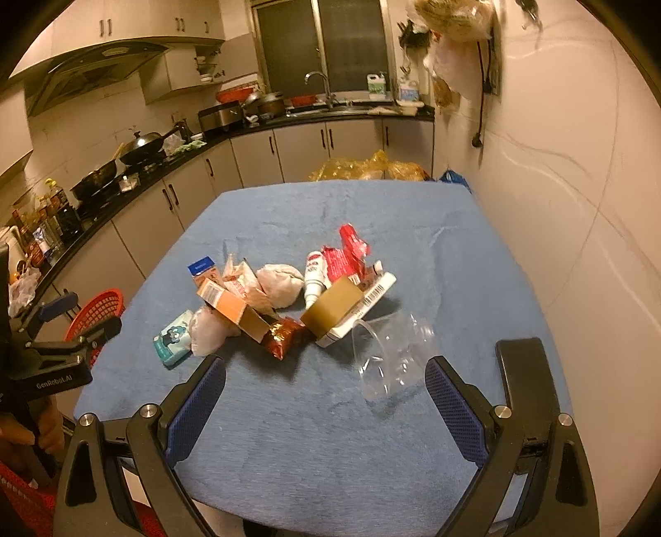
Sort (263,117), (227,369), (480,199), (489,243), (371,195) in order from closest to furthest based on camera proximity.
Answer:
(227,369)
(489,243)
(371,195)
(480,199)
(263,117)

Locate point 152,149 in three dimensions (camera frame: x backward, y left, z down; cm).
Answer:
(-107.4, 101.9, -79.3)

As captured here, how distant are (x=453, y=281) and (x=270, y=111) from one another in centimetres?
197.9

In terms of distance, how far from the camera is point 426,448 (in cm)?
18.9

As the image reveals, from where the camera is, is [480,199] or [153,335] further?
[480,199]

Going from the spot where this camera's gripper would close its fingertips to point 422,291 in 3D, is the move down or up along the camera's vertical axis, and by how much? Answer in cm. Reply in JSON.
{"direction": "up", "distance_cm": 2.7}

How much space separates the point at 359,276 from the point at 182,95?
234.8 centimetres

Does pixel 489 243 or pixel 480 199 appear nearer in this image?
pixel 489 243

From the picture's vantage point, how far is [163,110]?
1.335 m

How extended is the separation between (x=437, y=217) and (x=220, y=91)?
7.676ft

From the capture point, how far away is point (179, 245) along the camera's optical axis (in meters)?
0.503

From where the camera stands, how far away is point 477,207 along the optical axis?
0.485 metres

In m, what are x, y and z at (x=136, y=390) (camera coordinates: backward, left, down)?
(-0.252, 0.259, 0.145)

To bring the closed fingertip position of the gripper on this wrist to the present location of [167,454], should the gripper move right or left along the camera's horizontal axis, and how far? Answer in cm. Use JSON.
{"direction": "left", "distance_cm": 4.9}

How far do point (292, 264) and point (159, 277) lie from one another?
0.914 ft

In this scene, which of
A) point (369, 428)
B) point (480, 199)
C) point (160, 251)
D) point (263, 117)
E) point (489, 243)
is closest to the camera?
point (369, 428)

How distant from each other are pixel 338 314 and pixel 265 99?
2.050 metres

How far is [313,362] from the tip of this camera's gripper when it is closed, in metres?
0.156

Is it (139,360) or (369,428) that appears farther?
(139,360)

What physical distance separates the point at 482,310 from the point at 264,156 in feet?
5.796

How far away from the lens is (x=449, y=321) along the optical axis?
29.2 centimetres

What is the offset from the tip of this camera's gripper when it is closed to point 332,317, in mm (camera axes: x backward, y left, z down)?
(-123, -6, -3)

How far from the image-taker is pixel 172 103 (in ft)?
4.574

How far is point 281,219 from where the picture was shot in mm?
519

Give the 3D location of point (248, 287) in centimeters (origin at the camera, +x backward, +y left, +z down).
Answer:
(-28.2, 8.8, 0.4)

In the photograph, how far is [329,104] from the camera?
1.597m

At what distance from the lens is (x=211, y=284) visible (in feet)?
0.912
